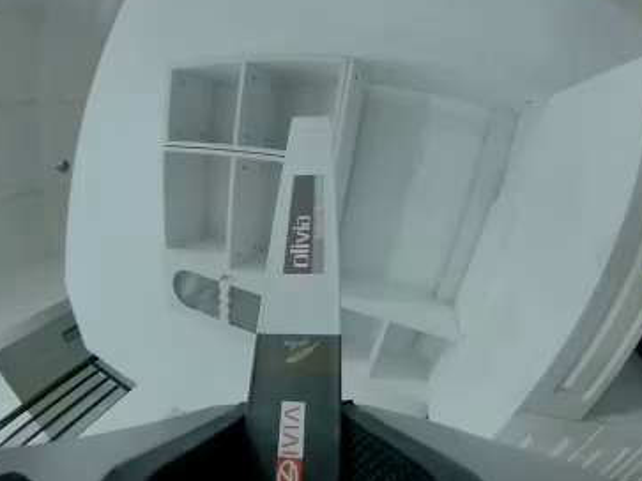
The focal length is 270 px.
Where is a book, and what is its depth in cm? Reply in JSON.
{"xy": [299, 322], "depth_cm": 10.9}
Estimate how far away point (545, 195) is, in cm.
44.2
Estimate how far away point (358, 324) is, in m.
1.07
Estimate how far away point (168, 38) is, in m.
0.93
